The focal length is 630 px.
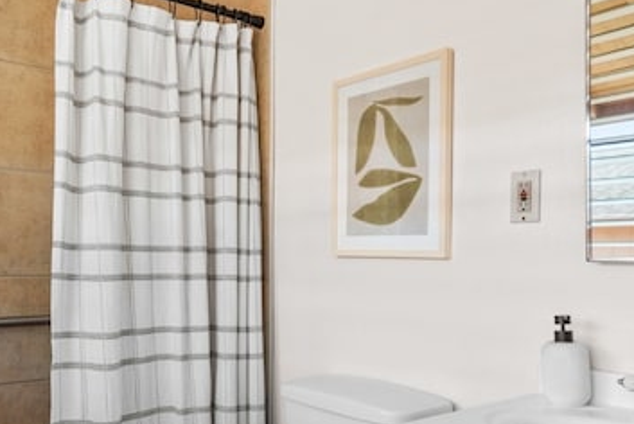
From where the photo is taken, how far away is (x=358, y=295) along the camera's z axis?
1.79 meters

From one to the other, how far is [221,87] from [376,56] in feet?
1.77

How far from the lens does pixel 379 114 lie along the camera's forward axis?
1758 mm

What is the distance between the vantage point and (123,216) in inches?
70.4

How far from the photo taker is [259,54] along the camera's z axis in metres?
2.20

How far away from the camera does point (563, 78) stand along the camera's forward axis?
1.37 metres

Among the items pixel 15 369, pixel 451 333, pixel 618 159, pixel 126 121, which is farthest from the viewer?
pixel 15 369

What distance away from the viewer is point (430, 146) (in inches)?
63.8

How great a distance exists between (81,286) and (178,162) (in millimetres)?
471

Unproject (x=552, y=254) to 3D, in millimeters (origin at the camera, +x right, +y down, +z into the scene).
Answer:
(493, 92, 1364)

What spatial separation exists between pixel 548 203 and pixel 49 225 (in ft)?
5.92

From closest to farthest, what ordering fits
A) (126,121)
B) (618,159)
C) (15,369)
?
(618,159) < (126,121) < (15,369)

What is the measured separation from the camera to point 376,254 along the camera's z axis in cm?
173

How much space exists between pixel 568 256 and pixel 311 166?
0.87 metres

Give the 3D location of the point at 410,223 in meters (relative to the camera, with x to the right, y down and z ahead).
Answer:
(0.24, 0.03, 1.65)

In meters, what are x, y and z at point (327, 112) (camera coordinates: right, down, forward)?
(0.03, -0.30, 1.94)

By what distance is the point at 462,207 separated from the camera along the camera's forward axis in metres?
1.54

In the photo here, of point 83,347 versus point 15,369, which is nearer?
point 83,347

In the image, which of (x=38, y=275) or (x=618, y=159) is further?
(x=38, y=275)

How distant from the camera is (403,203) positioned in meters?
1.67

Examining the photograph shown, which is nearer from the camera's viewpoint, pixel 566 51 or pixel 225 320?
pixel 566 51

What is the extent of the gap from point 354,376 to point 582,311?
668 mm

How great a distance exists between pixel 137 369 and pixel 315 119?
921 millimetres
